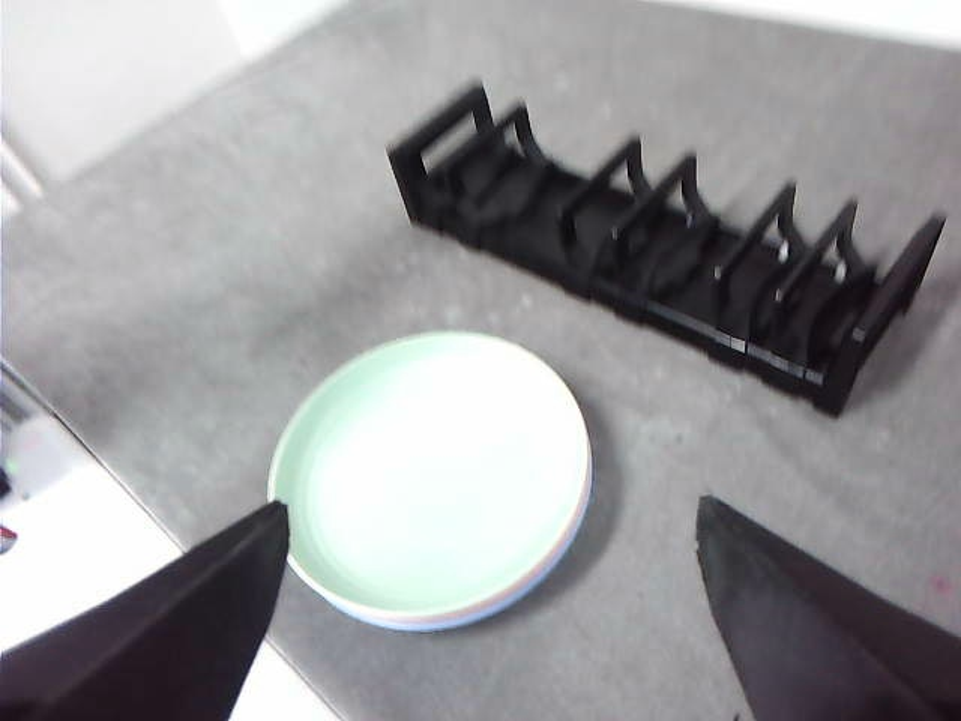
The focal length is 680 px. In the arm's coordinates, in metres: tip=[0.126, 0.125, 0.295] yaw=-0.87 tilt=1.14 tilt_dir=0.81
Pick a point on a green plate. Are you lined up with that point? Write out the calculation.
Green plate: pixel (431, 469)
Going straight down, the gripper lands: below the image
Offset right in the image ≈ -0.099 m
Offset up in the image ≈ 0.193 m
Image right, in the arm's axes = (cos(yaw), sin(yaw)) = (cos(-0.87), sin(-0.87)) = (0.645, -0.764)
Image up, in the arm's axes = (-sin(yaw), cos(yaw)) = (0.764, 0.645)
Move = offset right * image right + offset up * image up = -0.099 * (0.645, -0.764) + 0.193 * (0.764, 0.645) = (0.084, 0.200) m
New position = tip + move = (0.126, 0.125) + (0.084, 0.200) = (0.210, 0.325) m
Length of the move = sqrt(0.084^2 + 0.200^2) = 0.217 m
Lined up (within 0.02 m)? 0.217 >= 0.02, so no
